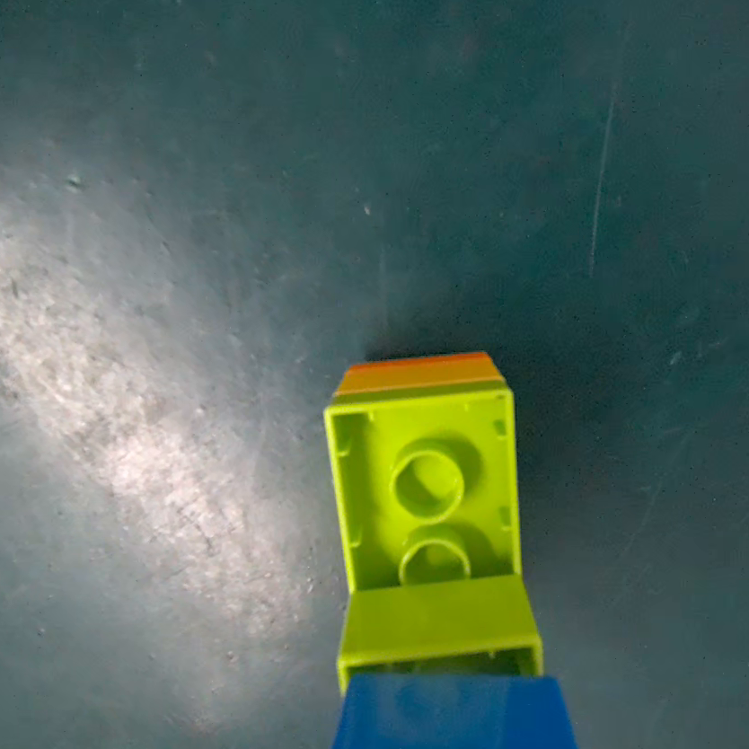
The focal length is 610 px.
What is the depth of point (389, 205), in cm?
13.6
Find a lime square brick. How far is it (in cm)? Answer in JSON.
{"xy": [418, 418], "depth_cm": 10.6}
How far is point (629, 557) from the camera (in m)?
0.162
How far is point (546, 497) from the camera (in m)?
0.156
